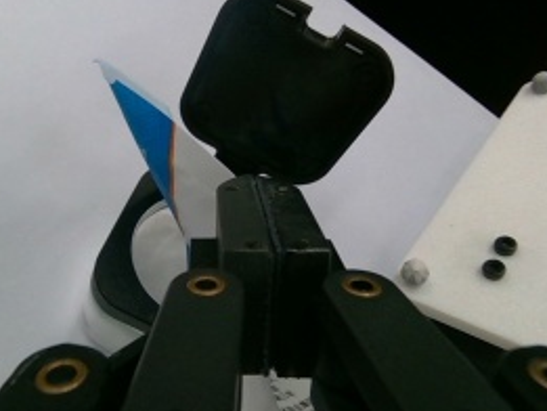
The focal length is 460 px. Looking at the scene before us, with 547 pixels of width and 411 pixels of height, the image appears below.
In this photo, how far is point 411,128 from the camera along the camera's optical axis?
42.6cm

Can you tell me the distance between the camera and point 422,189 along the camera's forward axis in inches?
15.52

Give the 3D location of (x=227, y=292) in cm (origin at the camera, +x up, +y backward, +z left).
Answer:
(-1.4, -7.4, 0.8)

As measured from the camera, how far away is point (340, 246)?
33.0 centimetres

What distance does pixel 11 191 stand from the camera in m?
0.246

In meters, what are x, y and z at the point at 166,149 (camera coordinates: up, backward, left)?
(0.018, -0.143, 0.034)

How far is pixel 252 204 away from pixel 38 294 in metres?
0.177

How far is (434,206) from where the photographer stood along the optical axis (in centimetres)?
39.0

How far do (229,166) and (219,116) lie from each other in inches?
1.04

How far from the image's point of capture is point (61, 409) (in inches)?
1.98

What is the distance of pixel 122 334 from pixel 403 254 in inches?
8.50

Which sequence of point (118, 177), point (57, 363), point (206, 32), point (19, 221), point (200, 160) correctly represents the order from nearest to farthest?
point (57, 363)
point (200, 160)
point (19, 221)
point (118, 177)
point (206, 32)

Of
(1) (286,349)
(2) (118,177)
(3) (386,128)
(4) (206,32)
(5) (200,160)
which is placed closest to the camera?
(1) (286,349)

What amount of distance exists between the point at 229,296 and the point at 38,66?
290 mm

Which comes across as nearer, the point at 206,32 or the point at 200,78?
the point at 200,78

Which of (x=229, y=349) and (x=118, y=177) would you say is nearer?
(x=229, y=349)

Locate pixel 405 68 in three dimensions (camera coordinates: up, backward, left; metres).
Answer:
(0.135, -0.469, -0.127)

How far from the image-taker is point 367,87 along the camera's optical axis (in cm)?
17.8

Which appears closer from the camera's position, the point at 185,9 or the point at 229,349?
the point at 229,349

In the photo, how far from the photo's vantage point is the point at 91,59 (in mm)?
314

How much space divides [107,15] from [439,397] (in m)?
0.362

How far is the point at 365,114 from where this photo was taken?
18.6 centimetres
